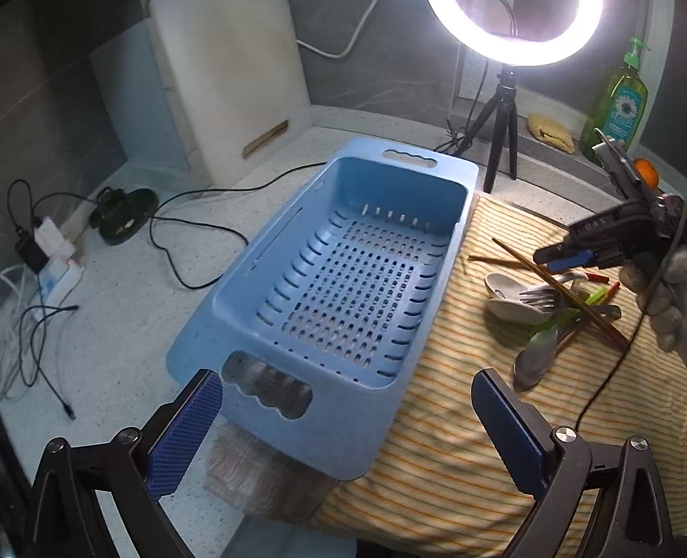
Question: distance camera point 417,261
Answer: About 0.347 m from the camera.

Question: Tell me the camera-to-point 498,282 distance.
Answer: About 0.288 m.

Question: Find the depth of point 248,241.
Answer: Around 0.391 m.

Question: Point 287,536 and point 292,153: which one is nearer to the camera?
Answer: That would be point 287,536.

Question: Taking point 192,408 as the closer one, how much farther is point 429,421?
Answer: 0.135 m behind.

